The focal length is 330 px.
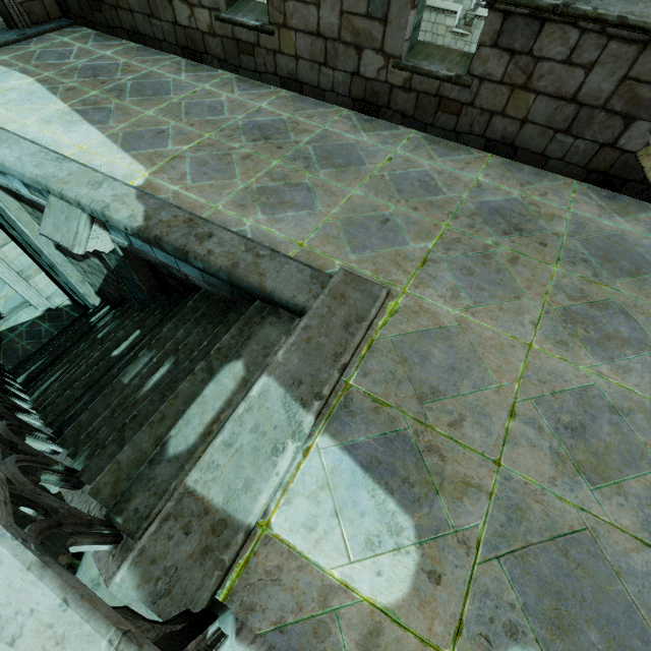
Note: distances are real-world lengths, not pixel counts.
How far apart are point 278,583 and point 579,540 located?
2029 mm

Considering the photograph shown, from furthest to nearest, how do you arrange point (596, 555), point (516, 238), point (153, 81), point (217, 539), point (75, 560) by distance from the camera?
point (75, 560), point (153, 81), point (516, 238), point (596, 555), point (217, 539)

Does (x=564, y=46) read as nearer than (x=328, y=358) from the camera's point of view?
No

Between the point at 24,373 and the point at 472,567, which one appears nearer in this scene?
the point at 472,567

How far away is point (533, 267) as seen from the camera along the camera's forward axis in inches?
142

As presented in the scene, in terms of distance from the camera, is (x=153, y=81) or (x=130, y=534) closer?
(x=130, y=534)

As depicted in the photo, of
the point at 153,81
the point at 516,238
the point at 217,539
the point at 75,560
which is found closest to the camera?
the point at 217,539

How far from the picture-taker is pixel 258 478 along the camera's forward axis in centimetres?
223

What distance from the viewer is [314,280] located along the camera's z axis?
10.7ft

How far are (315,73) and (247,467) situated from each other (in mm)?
5900

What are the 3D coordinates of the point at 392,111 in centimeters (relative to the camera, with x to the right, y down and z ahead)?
(105, -337, 512)

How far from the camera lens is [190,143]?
4.64 meters

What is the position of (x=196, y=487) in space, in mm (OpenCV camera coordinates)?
(-863, 1088, 2184)

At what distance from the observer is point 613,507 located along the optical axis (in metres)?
2.33

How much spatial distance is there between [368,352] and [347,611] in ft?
5.86

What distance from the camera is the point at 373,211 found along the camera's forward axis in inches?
158

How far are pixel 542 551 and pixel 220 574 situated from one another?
208 cm

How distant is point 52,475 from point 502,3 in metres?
6.51

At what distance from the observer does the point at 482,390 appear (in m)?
2.78

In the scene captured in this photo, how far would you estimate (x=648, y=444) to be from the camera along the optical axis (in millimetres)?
2594

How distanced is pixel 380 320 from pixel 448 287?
2.85 ft

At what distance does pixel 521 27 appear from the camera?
149 inches

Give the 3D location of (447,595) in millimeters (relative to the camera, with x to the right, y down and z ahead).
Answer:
(753, 1674, 2018)
